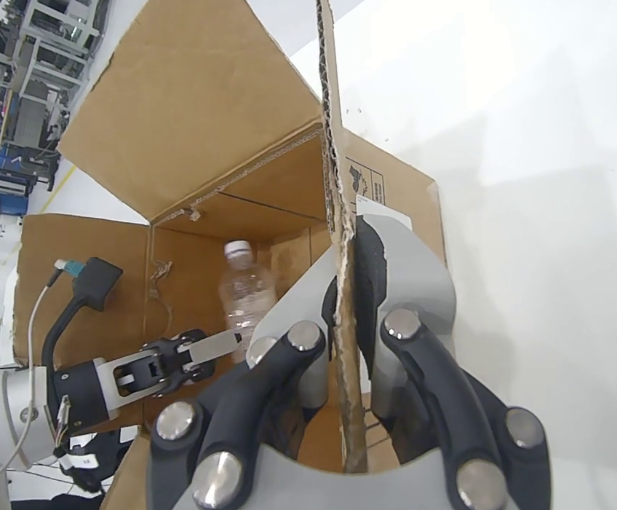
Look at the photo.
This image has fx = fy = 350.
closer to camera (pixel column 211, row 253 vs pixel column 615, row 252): pixel column 615, row 252
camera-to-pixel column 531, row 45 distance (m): 0.28
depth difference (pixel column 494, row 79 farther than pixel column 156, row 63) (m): 0.07
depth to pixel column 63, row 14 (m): 3.99
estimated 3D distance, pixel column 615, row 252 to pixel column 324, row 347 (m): 0.26
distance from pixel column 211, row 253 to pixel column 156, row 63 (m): 0.25
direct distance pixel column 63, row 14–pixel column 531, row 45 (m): 5.37
